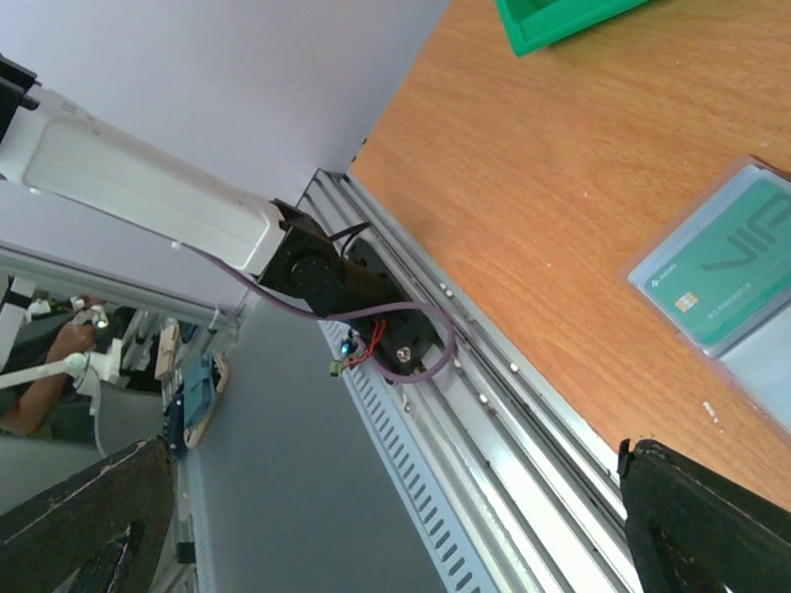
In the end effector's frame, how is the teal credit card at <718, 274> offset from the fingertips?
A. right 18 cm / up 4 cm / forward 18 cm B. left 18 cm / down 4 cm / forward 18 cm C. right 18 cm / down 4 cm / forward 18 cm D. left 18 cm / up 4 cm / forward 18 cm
C
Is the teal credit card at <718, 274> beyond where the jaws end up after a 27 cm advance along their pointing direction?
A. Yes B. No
B
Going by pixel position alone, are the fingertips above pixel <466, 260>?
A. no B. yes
A
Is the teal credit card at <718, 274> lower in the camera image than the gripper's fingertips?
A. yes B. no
B
